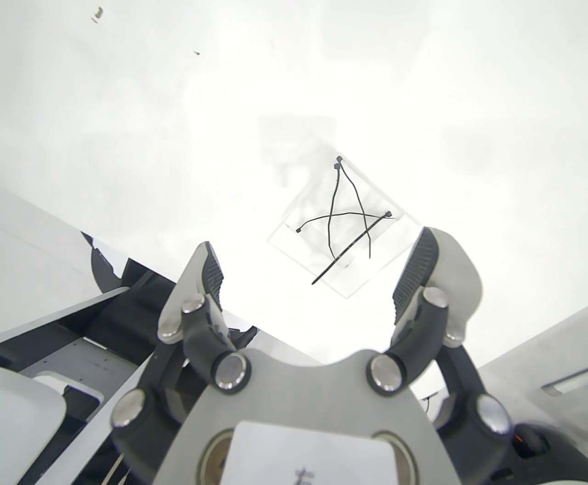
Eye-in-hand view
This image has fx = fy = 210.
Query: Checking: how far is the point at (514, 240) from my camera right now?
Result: 19.5 centimetres.
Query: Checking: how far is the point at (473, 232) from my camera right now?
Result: 19.6 centimetres.
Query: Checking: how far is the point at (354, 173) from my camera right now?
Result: 18.5 centimetres.
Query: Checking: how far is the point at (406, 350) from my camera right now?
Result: 6.3 centimetres.
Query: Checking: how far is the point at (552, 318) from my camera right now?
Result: 22.6 centimetres.
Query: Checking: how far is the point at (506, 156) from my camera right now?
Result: 16.8 centimetres.
